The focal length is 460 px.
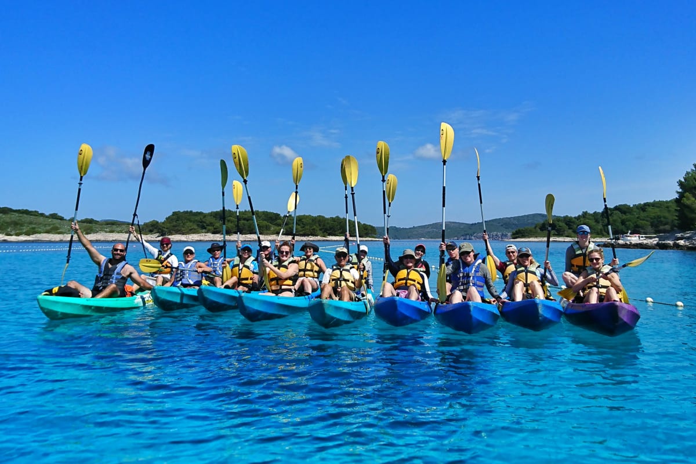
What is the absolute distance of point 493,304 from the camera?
32.1 ft

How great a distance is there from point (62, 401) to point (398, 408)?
4.43 m

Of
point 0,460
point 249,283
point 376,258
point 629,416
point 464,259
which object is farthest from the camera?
point 376,258

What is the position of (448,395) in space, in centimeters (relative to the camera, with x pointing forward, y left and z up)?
(636, -137, -223)

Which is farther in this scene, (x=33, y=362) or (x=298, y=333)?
(x=298, y=333)

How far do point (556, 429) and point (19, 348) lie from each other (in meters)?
9.45

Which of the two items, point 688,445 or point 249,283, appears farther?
point 249,283

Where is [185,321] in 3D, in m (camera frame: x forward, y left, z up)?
(12.09, 4.21, -2.33)

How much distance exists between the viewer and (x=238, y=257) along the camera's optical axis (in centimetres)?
1326

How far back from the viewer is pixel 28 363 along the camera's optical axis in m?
7.92

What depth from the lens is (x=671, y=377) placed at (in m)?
7.23

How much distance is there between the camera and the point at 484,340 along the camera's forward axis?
988 centimetres

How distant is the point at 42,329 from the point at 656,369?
41.5 feet

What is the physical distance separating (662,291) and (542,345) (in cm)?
1317

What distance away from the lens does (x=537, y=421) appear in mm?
5484

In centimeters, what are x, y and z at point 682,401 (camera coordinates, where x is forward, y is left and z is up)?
(614, -442, -224)

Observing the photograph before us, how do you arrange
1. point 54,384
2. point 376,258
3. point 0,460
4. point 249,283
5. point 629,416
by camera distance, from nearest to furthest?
1. point 0,460
2. point 629,416
3. point 54,384
4. point 249,283
5. point 376,258

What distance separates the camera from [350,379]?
701 cm

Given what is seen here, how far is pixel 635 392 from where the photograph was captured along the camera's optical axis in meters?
6.52

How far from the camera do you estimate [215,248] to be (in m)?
13.8

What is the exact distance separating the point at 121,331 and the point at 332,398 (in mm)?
6677

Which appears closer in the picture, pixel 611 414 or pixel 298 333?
pixel 611 414

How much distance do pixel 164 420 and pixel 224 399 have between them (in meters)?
0.86
